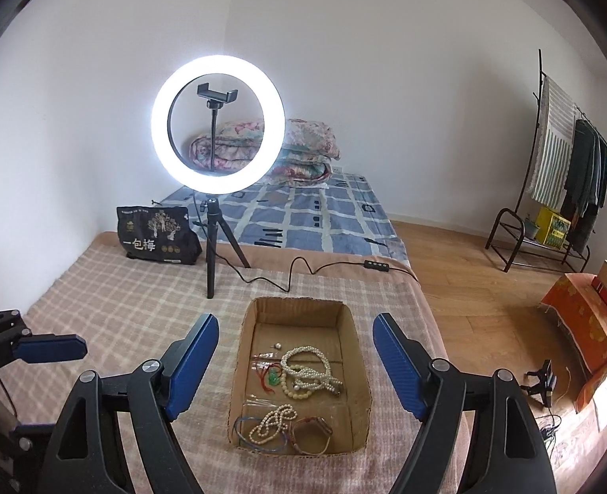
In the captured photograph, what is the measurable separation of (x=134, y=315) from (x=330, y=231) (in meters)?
0.631

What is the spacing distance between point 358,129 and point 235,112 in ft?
2.686

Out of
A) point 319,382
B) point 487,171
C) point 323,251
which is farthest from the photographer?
point 487,171

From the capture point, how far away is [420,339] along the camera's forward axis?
406 mm

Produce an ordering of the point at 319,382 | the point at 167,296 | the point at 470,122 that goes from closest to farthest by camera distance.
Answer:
the point at 319,382, the point at 167,296, the point at 470,122

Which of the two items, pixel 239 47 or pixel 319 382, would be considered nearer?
pixel 319 382

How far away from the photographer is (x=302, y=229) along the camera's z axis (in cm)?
80.7

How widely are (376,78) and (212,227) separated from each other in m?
1.451

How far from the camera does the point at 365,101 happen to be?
4.380 ft

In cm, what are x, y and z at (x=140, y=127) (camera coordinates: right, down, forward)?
(-62.4, -46.9, 70.5)

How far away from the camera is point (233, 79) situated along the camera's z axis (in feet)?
1.034

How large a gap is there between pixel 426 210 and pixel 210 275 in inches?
66.13

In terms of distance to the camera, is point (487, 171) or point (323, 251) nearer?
point (323, 251)

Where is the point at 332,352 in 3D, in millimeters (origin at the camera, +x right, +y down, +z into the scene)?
(50, 176, 381)

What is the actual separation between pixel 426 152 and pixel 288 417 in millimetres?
1715

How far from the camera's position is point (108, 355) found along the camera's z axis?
0.300 metres

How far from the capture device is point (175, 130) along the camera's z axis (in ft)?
3.137

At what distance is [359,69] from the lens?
4.004 ft

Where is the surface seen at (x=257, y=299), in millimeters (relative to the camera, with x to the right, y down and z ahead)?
(-77, 88, 401)

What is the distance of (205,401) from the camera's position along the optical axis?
0.930 ft

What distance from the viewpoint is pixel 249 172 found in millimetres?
398

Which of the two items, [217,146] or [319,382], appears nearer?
[319,382]

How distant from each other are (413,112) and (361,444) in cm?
171.2
